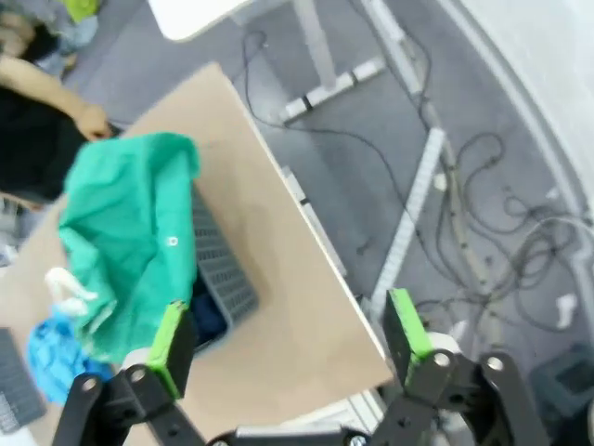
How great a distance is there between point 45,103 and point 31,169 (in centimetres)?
16.5

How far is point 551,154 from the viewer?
3.713 ft

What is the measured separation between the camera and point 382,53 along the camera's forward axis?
1318 mm

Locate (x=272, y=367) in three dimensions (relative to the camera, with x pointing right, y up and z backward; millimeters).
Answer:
(-41, -214, -507)

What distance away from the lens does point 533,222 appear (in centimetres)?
117.5

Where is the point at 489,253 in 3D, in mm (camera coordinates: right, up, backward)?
(778, -87, -1226)

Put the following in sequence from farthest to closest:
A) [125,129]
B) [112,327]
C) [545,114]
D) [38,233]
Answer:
[125,129]
[545,114]
[38,233]
[112,327]

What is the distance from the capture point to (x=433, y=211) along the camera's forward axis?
128.0 centimetres

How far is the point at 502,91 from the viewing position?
1.199m

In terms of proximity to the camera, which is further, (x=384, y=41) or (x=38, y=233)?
(x=384, y=41)

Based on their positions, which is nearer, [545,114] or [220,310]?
[220,310]

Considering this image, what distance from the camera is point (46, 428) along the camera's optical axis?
0.691 m

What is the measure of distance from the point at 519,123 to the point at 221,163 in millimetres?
1310

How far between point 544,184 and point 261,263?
1.304m

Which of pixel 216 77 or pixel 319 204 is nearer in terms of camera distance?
pixel 216 77

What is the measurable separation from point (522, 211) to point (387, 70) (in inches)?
32.66

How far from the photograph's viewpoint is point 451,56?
1247mm

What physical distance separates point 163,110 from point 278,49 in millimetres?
1091

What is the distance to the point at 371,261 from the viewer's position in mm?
1342

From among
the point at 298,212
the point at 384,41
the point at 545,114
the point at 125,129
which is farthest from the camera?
the point at 125,129

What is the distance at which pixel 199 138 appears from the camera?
20.84 inches

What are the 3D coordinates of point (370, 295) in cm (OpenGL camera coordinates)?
(29.6, -26.1, -134.4)

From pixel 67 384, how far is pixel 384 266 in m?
1.146
